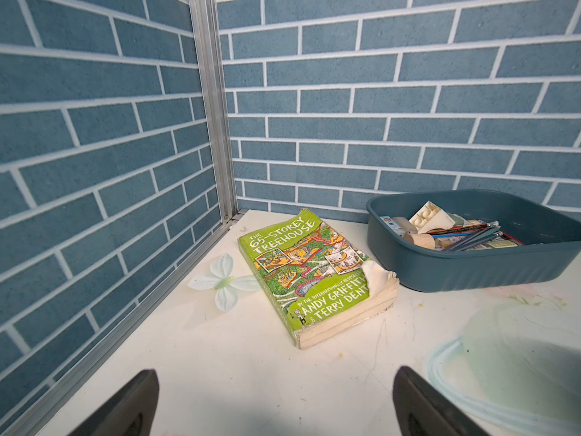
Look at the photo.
Input: How much distance separates the camera from pixel 532,81?
Output: 0.368 metres, roughly.
Input: What's the distance to pixel 259,97 from the camera position?
Output: About 0.474 metres from the camera.
Input: Pixel 435,14 is how far from the camera?
Output: Looks like 0.367 metres.
